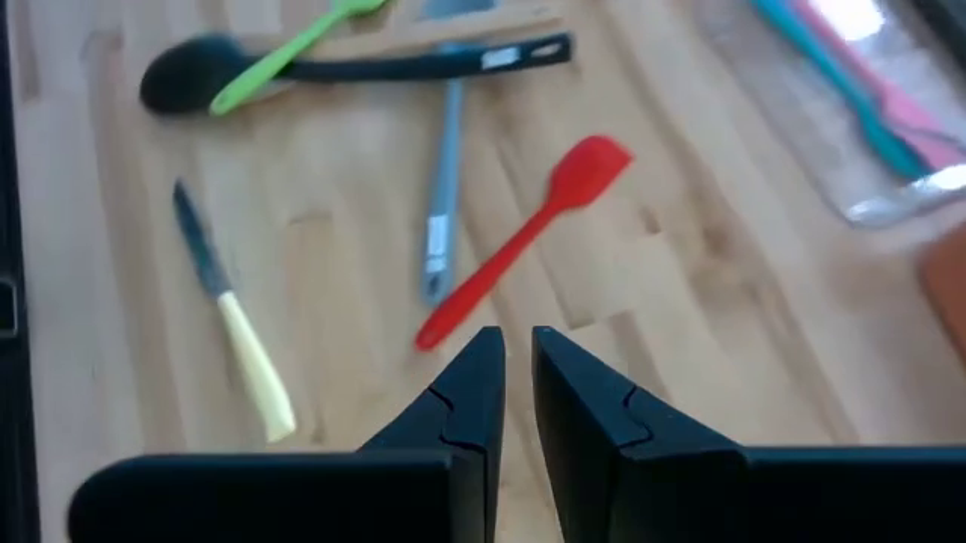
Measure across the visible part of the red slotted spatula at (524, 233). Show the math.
Physical size ≈ 20.7 cm
Endpoints: (416, 342), (615, 142)
Apparent size = √((615 - 416)² + (342 - 142)²) = 282 px
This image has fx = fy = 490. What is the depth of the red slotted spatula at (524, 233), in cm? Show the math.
Distance from the camera = focal length × physical size / apparent size = 490 × 20.7 / 282 = 36.0 cm
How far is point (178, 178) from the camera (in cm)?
37.8
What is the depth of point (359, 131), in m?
0.382
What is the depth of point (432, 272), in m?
0.334
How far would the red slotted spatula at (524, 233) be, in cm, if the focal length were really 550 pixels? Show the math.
Distance from the camera = focal length × physical size / apparent size = 550 × 20.7 / 282 = 40.4 cm
